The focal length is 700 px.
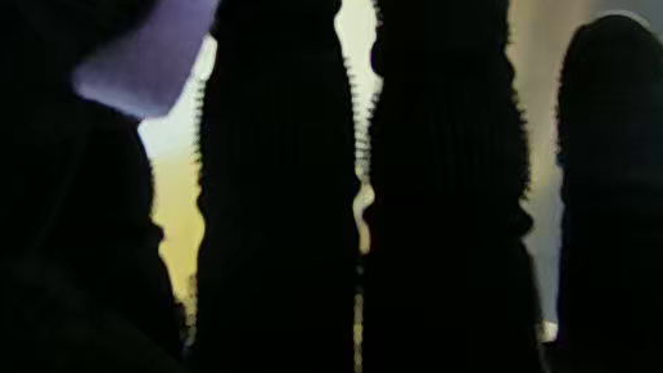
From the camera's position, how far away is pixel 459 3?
0.101 m

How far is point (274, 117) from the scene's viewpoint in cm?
10.6

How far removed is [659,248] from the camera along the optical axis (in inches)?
4.34

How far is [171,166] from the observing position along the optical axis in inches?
24.41
